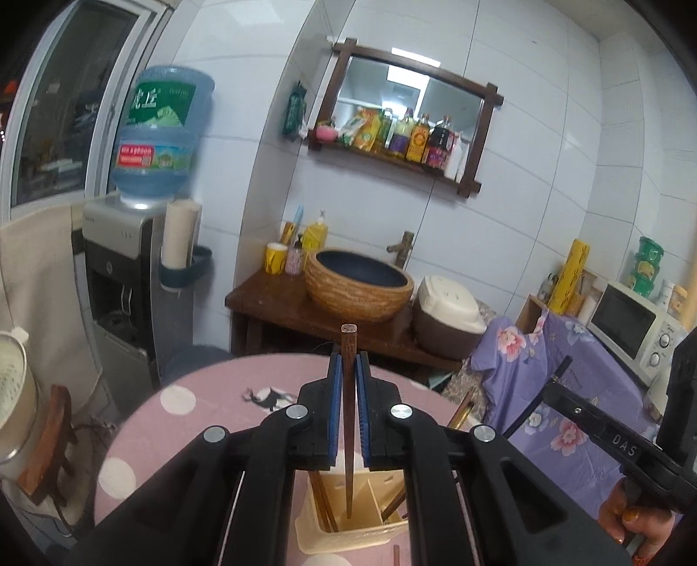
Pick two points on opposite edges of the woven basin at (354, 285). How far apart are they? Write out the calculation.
Real size ≈ 33.5 cm
Edges: (305, 275), (405, 304)
Apparent size = √((405 - 305)² + (304 - 275)²) = 104 px
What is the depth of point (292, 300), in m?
0.878
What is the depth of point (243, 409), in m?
0.426
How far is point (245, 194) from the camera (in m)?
0.722
